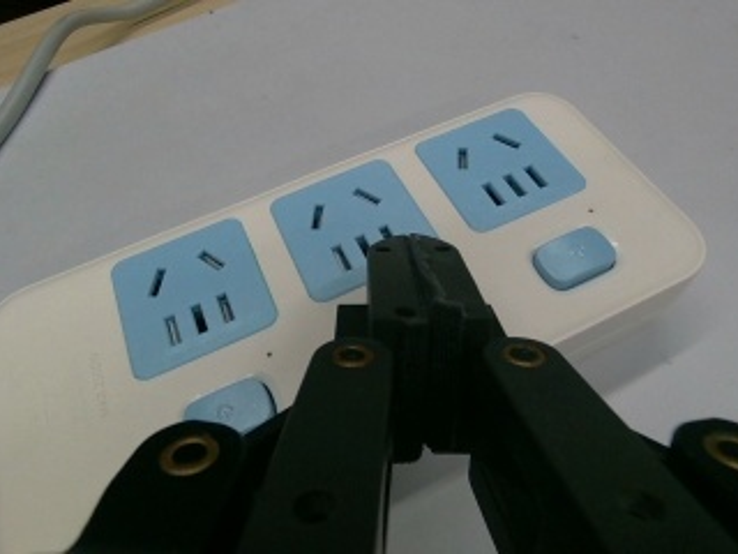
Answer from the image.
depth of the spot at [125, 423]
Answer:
~10.3 centimetres.
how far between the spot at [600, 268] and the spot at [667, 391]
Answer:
~4.1 centimetres.
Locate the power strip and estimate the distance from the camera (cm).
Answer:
[633, 271], 11.2 centimetres
